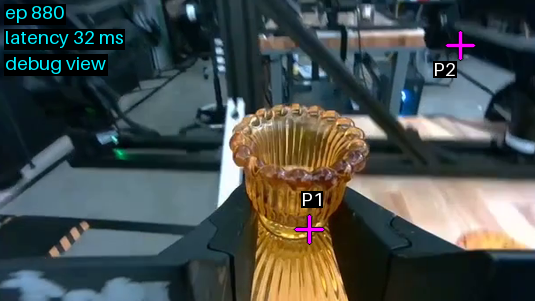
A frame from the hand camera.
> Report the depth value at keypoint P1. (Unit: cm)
The camera sees keypoint P1 at a depth of 9.5 centimetres.
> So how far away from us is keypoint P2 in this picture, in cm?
Keypoint P2 is at a depth of 43.0 centimetres.
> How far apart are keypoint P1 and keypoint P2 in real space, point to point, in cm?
Measured in 3D, the distance from keypoint P1 to keypoint P2 is 47.5 centimetres.
